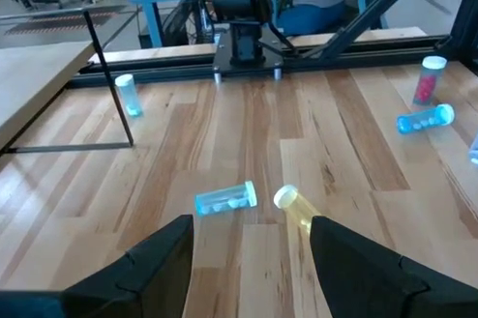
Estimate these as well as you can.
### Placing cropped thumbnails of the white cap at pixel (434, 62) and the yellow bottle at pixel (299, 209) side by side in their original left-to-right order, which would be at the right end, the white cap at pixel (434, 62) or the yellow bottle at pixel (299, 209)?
the white cap

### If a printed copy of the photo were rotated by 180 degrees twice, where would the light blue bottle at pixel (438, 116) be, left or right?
right

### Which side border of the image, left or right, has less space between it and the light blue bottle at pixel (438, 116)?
right

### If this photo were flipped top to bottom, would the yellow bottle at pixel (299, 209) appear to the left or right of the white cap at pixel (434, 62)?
left

